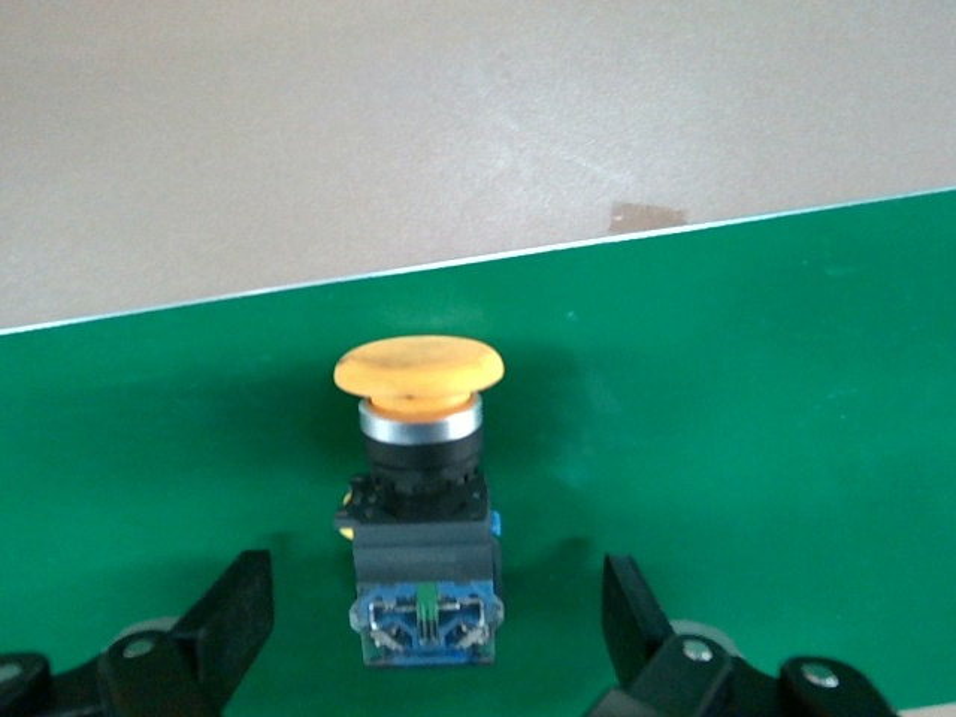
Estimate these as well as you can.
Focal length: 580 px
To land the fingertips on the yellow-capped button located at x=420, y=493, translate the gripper 0.004 metres to the left, 0.033 metres up and 0.027 metres back.
